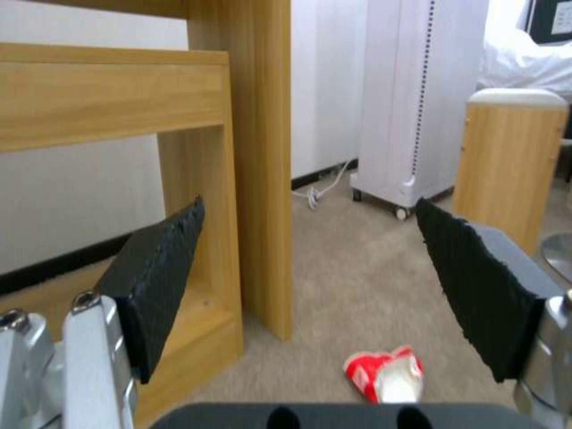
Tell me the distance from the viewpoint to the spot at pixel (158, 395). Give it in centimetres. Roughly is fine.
52 cm.
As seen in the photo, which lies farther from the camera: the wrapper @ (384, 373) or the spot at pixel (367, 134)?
The spot at pixel (367, 134).
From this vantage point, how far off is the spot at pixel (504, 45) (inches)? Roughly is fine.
71 in.
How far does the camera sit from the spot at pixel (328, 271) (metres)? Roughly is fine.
0.91 m.
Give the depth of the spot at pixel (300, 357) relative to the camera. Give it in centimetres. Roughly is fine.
64 cm.
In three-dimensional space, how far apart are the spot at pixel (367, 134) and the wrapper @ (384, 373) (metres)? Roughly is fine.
0.89 m.
